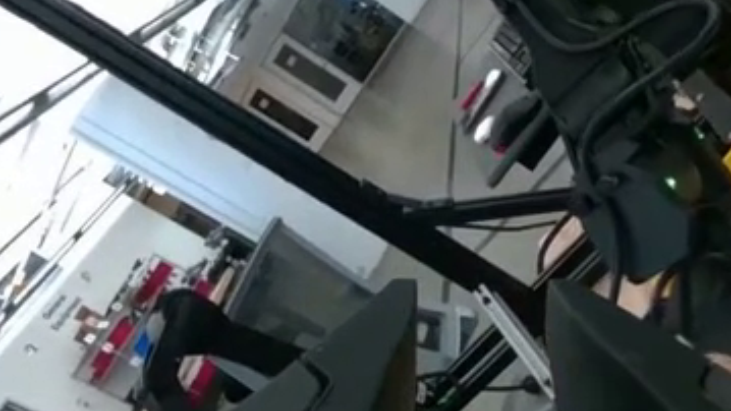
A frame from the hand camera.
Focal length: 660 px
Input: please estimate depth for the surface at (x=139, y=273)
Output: That's 197.6 inches.
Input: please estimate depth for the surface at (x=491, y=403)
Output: That's 85.0 inches.
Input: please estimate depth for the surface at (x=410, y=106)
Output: That's 196.0 inches.
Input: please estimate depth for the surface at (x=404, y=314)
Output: That's 3.5 inches.
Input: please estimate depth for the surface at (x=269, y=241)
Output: That's 69.1 inches.
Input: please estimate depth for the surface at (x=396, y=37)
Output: That's 196.8 inches.
